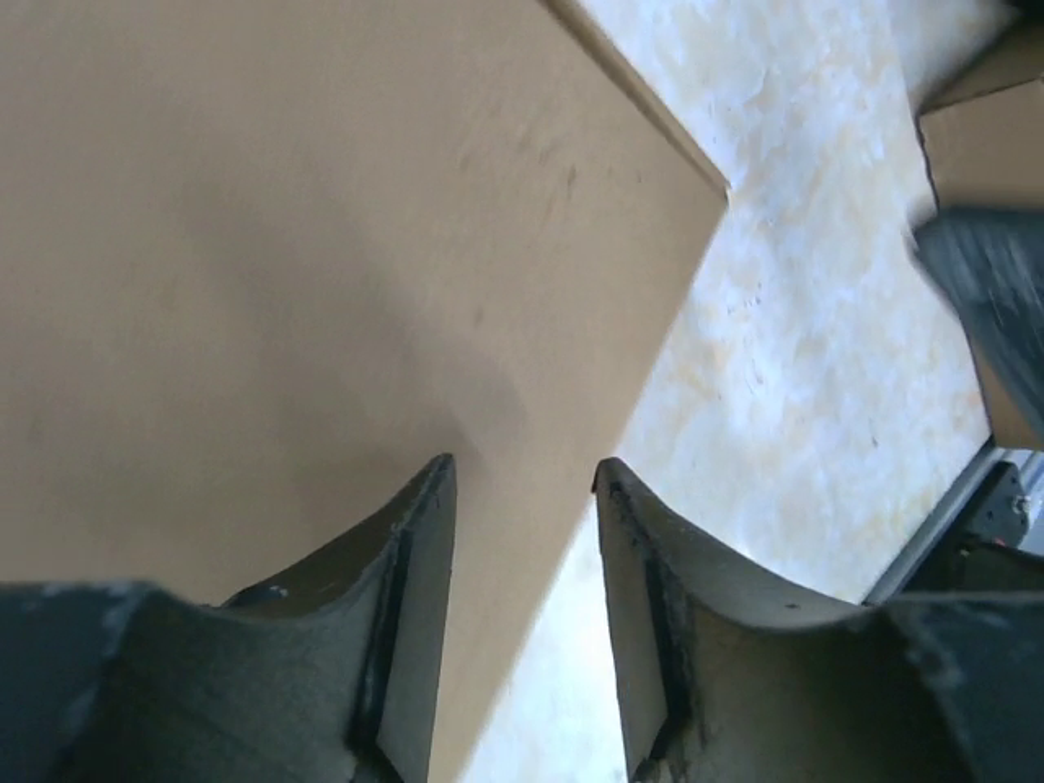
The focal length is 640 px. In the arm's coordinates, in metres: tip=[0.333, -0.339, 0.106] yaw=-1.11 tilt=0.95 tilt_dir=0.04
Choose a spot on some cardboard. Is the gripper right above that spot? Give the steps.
Cardboard: at (984, 123)
Where the gripper would land: (412, 439)
Error right in the image ≈ 0.325 m
Error up in the image ≈ 0.164 m
Image right, in the arm's axes = (cos(yaw), sin(yaw)) = (cos(-1.11), sin(-1.11)) = (0.445, -0.896)
Image up, in the arm's axes = (-sin(yaw), cos(yaw)) = (0.896, 0.445)
Move = error right · image right + error up · image up = 0.325 · (0.445, -0.896) + 0.164 · (0.896, 0.445) = (0.292, -0.218) m
New position = tip + move = (0.333, -0.339) + (0.292, -0.218) = (0.625, -0.557) m
Distance to move = √(0.292² + (-0.218)²) = 0.364 m
Lined up (within 0.02 m)? 0.364 ≥ 0.02, so no
